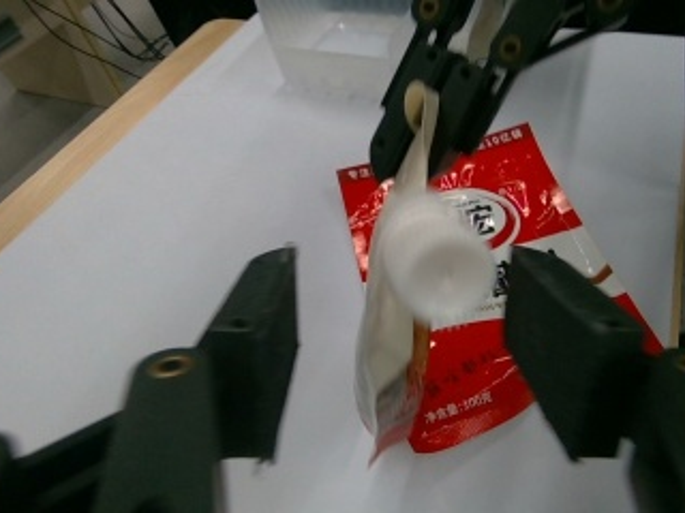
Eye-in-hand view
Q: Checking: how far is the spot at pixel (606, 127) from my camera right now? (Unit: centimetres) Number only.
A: 38.2
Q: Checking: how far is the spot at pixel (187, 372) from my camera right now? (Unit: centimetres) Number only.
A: 6.6
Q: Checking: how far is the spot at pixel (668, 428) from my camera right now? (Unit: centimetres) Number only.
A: 5.6
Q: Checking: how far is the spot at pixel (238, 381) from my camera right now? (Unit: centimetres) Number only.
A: 7.3
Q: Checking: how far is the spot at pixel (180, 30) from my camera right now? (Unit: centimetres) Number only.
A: 138.8
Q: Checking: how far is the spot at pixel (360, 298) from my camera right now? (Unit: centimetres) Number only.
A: 31.7
